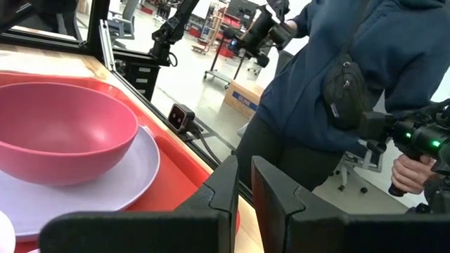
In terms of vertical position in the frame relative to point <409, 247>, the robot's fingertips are further up.
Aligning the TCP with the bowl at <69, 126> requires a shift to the left.
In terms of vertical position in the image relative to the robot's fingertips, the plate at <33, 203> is further down.
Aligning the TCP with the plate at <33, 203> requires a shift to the left.
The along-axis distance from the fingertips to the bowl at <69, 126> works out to 19.4 cm.
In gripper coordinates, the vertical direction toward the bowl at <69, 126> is down.
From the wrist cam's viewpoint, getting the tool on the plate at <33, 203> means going down.
